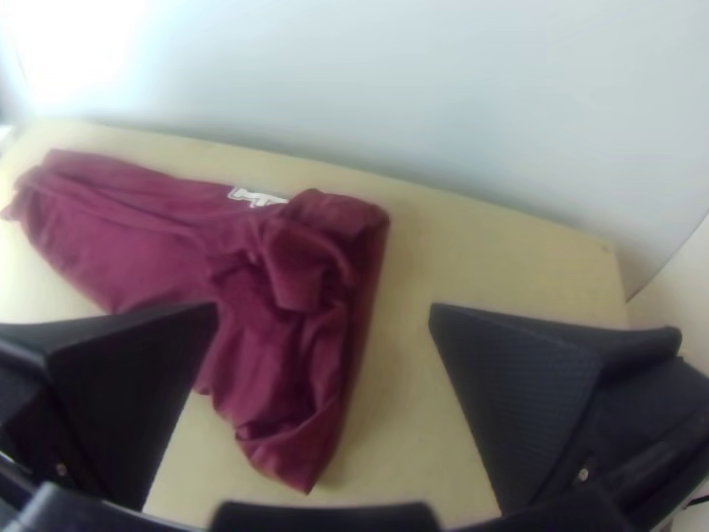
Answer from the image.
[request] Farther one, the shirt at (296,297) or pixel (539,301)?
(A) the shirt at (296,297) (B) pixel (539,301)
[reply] (B) pixel (539,301)
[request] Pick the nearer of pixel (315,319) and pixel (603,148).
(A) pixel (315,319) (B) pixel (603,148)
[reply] (A) pixel (315,319)
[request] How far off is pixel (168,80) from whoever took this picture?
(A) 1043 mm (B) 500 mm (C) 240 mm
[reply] (B) 500 mm
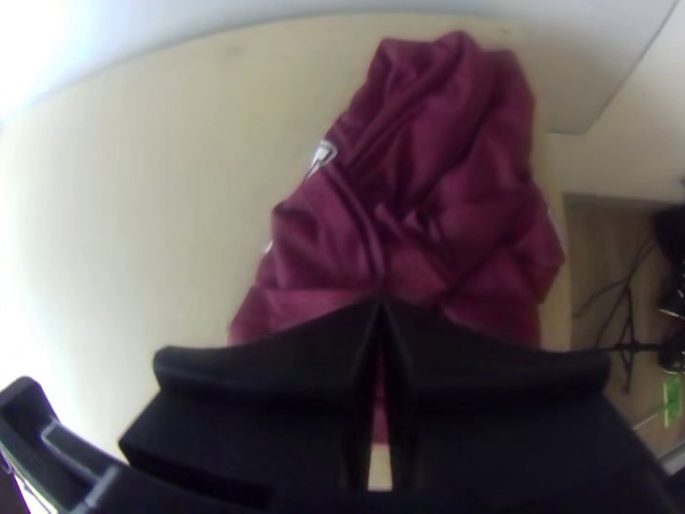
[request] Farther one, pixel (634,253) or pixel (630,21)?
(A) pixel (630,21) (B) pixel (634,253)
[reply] (B) pixel (634,253)
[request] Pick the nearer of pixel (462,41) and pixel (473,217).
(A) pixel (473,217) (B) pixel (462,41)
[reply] (A) pixel (473,217)
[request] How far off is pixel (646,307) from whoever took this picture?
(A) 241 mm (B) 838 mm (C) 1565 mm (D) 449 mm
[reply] (B) 838 mm
